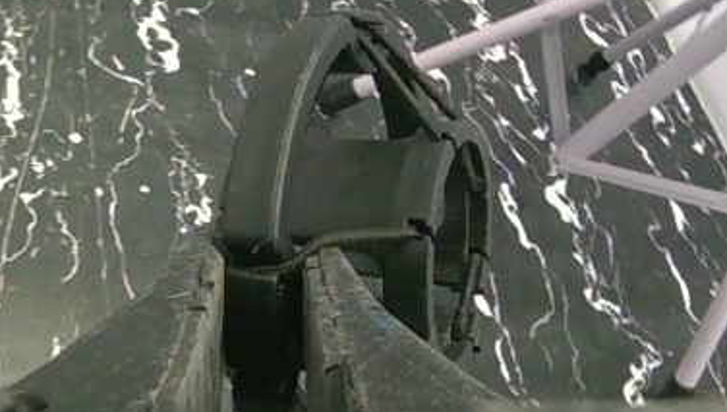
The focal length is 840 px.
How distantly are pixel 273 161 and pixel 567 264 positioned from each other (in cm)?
50.3

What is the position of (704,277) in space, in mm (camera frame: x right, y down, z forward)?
(262, 54, 682)

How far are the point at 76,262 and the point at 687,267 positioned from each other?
471 mm

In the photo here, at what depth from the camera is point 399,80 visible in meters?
0.184

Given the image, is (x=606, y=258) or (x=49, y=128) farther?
(x=606, y=258)

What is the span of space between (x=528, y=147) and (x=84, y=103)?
1.121 feet

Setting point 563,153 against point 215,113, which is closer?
point 215,113

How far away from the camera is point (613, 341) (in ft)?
1.955

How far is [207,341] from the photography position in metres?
0.100

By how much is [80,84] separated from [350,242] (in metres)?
0.374

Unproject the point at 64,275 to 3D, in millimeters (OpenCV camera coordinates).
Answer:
(-153, 36, 416)

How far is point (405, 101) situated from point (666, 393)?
1.550 feet

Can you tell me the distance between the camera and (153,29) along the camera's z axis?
0.526 meters

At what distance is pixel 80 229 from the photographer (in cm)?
43.3

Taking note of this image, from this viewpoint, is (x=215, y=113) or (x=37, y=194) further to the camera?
(x=215, y=113)

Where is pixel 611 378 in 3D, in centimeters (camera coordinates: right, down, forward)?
(16.1, 11.2, 57.7)

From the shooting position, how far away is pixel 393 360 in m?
0.091

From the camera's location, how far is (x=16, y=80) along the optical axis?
456mm

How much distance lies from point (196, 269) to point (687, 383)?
19.13 inches

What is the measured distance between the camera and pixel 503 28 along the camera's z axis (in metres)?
0.506

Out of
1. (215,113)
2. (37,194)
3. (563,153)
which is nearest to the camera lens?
(37,194)

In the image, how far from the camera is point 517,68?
0.700 meters

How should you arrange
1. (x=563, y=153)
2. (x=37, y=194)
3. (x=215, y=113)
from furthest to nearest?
1. (x=563, y=153)
2. (x=215, y=113)
3. (x=37, y=194)
